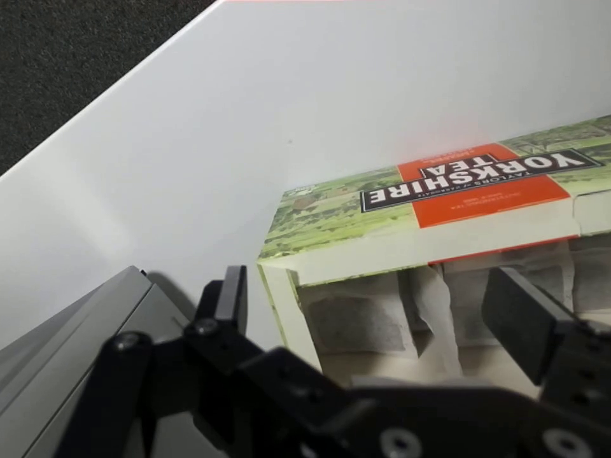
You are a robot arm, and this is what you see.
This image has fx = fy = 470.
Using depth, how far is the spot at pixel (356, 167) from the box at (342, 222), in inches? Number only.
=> 3.7
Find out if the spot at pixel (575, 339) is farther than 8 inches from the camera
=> nope
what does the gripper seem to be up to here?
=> it looks like it's reaching toward an open box to take out a tea bag.
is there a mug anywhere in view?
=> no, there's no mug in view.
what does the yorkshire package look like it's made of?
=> thin printed cardboard
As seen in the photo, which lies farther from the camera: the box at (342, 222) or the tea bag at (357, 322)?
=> tea bag
